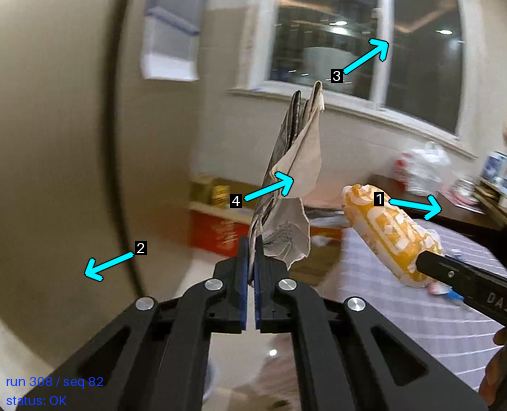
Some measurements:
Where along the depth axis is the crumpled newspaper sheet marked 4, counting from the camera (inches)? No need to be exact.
5 inches

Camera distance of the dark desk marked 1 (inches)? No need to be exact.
30 inches

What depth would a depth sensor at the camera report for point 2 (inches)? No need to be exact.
16 inches

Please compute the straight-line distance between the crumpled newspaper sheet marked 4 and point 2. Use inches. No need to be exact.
22 inches

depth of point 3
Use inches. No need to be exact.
33 inches

